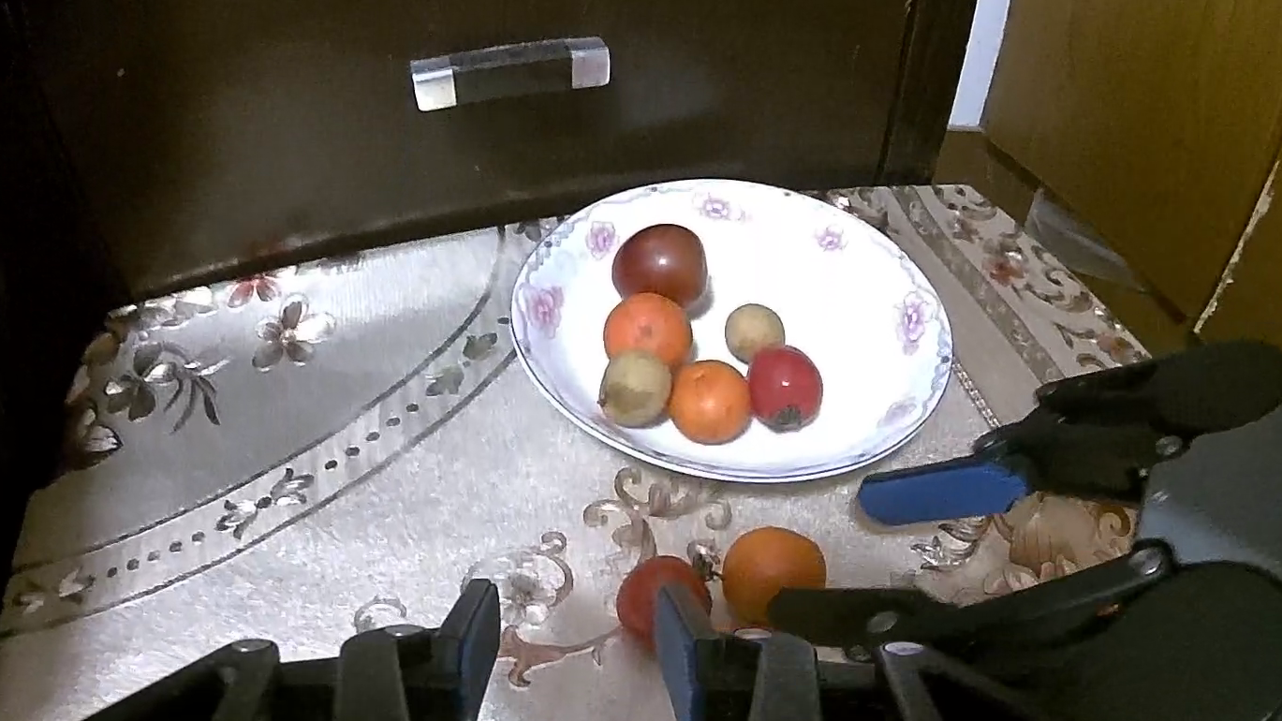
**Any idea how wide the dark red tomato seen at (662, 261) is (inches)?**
~1.5 in.

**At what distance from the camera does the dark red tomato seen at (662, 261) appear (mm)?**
~277 mm.

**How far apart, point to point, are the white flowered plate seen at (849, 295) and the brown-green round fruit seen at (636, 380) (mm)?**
~129 mm.

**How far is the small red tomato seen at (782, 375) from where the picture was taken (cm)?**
~24.8 cm.

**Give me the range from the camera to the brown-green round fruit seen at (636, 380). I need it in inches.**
~9.5 in.

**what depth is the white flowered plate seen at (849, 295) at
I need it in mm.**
~301 mm.

